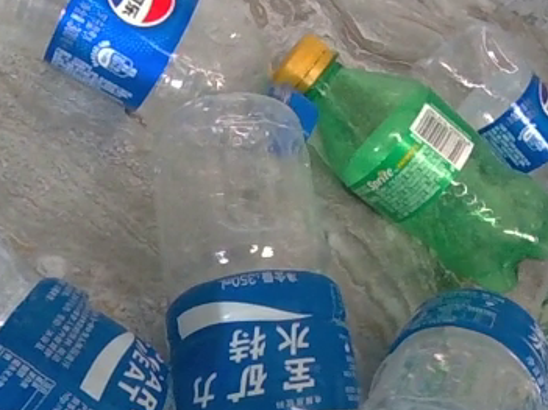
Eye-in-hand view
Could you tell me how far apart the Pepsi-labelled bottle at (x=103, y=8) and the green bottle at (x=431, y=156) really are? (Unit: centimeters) 15.3
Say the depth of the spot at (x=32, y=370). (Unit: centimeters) 14.8
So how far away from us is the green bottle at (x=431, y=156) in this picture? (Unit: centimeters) 27.9
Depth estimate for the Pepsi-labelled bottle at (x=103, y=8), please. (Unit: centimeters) 22.6
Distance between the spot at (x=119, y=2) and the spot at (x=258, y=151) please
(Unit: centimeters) 7.6
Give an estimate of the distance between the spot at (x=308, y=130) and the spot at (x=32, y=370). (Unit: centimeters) 16.1
